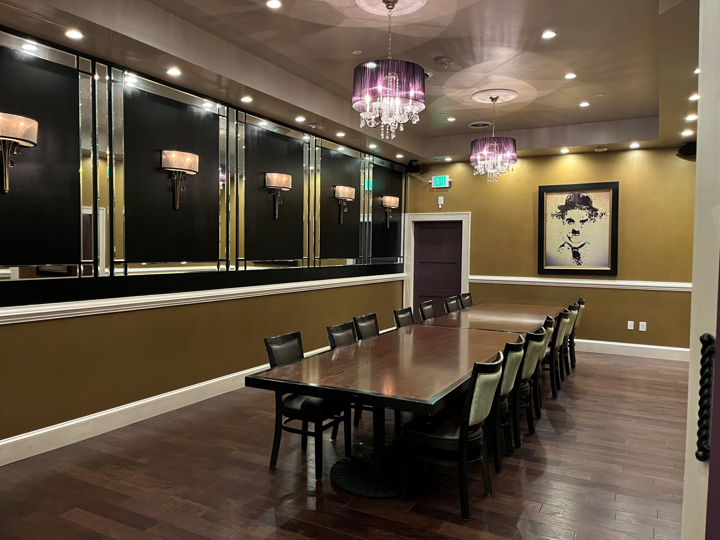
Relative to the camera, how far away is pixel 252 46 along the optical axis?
4527mm

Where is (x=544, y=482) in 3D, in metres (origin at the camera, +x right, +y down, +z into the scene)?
(1.21, 1.40, 3.31)

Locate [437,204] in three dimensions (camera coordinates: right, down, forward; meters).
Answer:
(1.37, -1.15, 8.94)

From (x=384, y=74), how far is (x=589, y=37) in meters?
2.00

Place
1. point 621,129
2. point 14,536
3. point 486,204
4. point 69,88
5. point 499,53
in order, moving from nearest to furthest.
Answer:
point 14,536, point 69,88, point 499,53, point 621,129, point 486,204

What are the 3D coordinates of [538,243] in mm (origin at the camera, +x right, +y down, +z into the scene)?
(2850, -425, 8062)

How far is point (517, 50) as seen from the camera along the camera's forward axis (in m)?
4.55

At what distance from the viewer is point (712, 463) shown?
138 centimetres

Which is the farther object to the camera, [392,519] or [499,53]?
[499,53]

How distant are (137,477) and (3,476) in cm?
87

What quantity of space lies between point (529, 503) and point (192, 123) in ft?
13.9

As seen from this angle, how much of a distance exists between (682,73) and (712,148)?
3.57 metres

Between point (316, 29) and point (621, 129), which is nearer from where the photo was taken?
point (316, 29)

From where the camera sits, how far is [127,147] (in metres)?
4.25

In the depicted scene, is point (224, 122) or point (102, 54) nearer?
point (102, 54)

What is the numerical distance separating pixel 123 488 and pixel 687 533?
3010mm

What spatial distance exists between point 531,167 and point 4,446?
24.7 feet

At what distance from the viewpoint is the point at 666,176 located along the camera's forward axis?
718 centimetres

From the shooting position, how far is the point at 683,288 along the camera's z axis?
23.3ft

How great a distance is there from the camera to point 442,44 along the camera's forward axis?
443cm

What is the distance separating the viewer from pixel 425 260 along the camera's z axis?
9250mm

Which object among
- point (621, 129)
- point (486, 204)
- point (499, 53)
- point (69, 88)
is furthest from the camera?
point (486, 204)

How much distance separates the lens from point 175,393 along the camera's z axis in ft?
15.4
